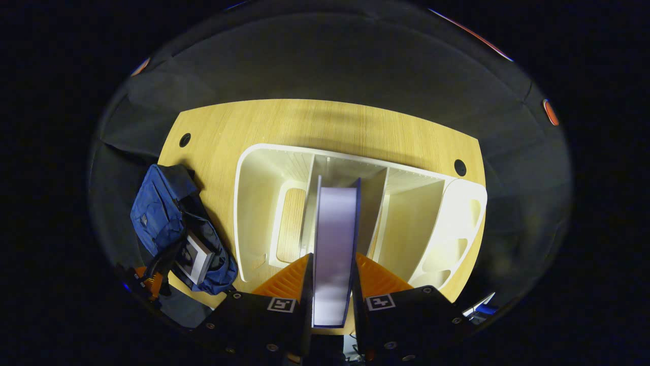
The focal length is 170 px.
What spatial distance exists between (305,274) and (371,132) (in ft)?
1.19

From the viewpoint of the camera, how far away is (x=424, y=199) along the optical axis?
20.4 cm

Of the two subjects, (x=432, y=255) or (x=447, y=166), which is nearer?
(x=432, y=255)

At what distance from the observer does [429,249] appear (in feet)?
0.57

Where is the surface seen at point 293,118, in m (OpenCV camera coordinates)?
(-0.083, -0.192, 0.368)

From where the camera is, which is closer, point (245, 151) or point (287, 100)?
point (245, 151)

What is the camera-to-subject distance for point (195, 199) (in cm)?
31.3

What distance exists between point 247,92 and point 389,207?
1.525ft

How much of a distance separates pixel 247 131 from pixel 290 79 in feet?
0.61

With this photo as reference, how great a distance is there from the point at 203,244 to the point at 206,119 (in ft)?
1.34

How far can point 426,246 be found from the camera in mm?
174

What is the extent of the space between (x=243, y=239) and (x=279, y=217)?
4.76 inches

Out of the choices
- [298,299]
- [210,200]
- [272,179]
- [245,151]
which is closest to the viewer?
[298,299]

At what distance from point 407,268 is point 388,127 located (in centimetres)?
35.4

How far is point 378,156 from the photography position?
35.6cm

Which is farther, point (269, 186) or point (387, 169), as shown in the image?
point (269, 186)

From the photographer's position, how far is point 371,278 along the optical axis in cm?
9.7

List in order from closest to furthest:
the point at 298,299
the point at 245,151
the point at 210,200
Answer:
1. the point at 298,299
2. the point at 245,151
3. the point at 210,200

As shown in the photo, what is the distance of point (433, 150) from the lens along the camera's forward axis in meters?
0.36

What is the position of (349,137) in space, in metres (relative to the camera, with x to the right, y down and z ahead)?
(0.052, -0.131, 0.362)

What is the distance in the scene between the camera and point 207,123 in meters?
0.36

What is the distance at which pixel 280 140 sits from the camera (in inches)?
14.15

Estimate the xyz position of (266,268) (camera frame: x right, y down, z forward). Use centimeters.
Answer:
(-13.0, 20.0, 29.7)
